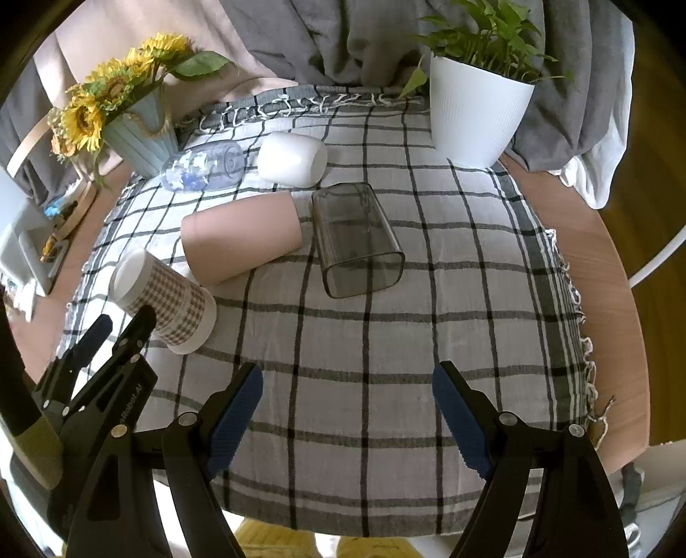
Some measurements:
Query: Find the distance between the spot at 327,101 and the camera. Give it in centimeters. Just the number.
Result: 38.1
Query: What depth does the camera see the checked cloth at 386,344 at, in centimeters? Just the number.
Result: 21.4
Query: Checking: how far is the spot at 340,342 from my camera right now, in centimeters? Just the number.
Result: 21.7
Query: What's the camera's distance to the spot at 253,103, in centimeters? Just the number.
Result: 39.1
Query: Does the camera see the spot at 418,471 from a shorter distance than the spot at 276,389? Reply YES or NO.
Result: YES
